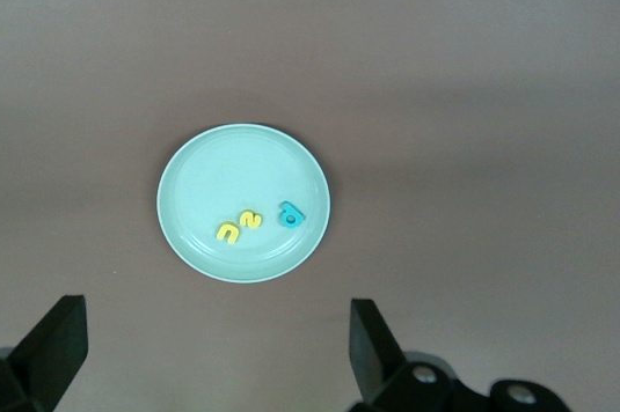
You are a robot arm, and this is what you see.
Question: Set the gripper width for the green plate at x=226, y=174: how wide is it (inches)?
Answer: 7.8 in

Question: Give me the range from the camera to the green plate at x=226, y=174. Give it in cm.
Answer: 52.4 cm

